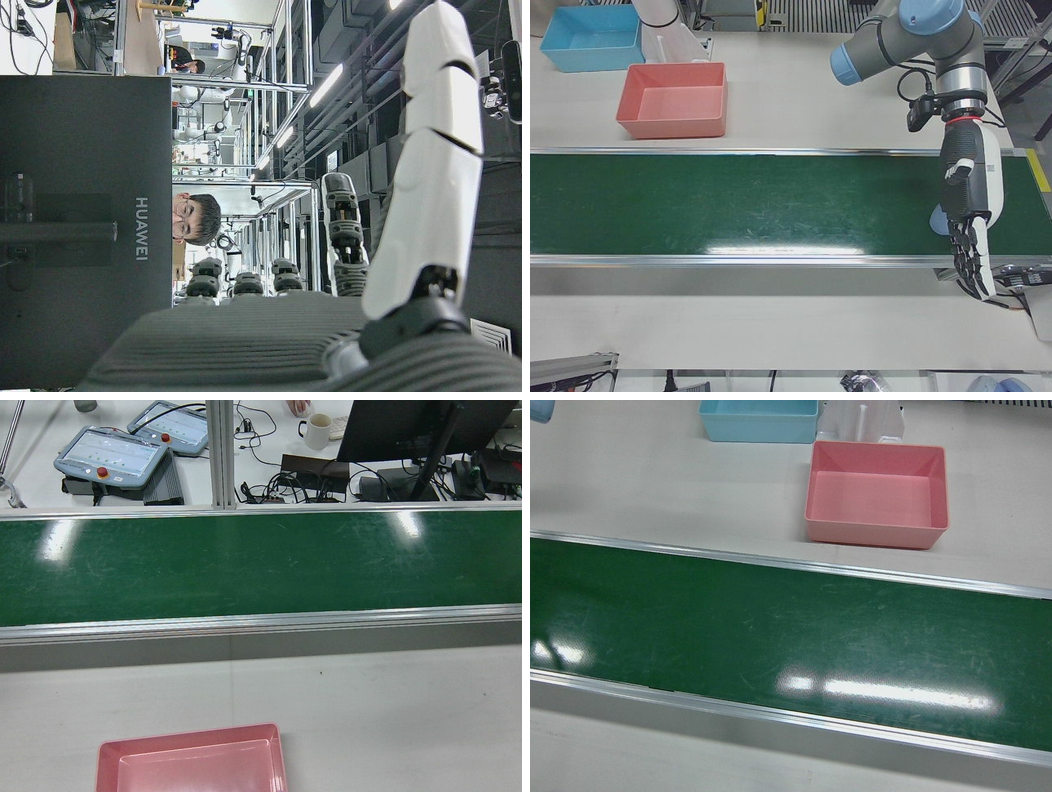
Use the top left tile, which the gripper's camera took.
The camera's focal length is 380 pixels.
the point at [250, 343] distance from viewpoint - 0.09 metres
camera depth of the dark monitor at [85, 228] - 0.57 metres
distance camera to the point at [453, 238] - 0.08 metres
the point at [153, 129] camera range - 0.66 metres
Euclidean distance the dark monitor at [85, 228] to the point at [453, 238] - 0.58 metres
